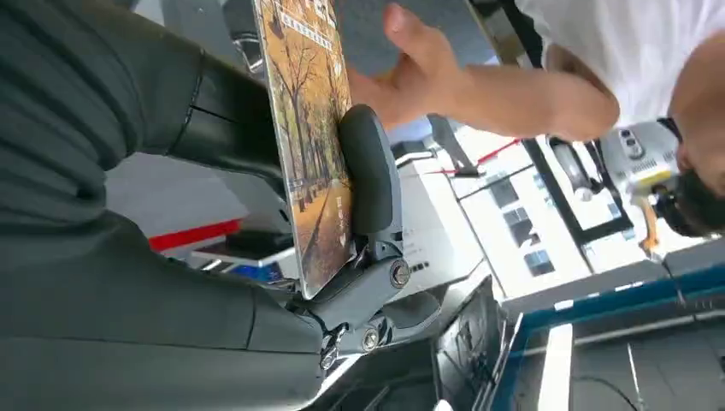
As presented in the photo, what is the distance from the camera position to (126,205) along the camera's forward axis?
3.07m

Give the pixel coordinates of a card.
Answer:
[312,145]

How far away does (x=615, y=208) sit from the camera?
508.6 cm

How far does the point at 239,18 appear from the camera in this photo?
165.0 cm

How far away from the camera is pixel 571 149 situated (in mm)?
1764

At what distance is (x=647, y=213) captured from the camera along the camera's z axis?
1.55 metres

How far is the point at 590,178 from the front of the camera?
1745 mm
